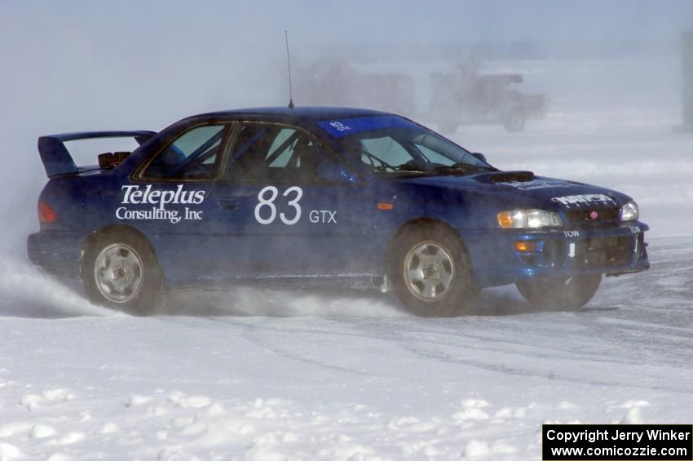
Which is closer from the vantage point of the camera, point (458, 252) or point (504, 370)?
point (504, 370)

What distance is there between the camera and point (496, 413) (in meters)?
10.5

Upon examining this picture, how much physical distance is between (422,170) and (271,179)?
1.01 m

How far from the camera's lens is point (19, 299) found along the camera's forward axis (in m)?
20.2

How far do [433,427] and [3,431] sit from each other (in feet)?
5.93

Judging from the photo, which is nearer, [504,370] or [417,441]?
[417,441]

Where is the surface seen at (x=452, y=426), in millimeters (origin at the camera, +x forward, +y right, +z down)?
(10187, 423, 778)

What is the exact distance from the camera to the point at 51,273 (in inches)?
731

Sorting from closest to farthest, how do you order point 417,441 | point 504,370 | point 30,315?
1. point 417,441
2. point 504,370
3. point 30,315

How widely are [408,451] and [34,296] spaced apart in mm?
11241

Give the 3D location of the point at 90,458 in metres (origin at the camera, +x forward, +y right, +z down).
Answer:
(9.67, -0.96, 0.86)

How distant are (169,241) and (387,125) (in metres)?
1.78

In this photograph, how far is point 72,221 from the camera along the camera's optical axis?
1816 centimetres

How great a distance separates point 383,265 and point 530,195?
1099mm

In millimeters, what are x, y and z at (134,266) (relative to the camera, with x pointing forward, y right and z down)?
(17859, -1480, 250)

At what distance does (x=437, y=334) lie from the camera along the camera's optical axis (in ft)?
49.4

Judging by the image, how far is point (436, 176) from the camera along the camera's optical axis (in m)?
16.8

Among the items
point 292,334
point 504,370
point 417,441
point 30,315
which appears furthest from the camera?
point 30,315

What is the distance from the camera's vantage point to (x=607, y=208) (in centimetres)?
1647

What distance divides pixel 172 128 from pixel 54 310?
1890 mm

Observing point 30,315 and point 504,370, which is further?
point 30,315

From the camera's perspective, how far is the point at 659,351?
550 inches

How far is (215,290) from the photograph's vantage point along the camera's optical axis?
18187 mm
